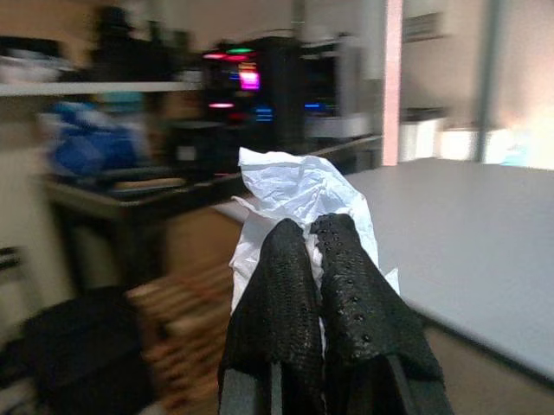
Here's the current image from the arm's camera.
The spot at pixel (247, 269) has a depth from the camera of 11.5 cm.
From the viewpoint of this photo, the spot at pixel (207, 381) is 77.8 cm away.
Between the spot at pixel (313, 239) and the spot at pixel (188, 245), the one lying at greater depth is the spot at pixel (188, 245).
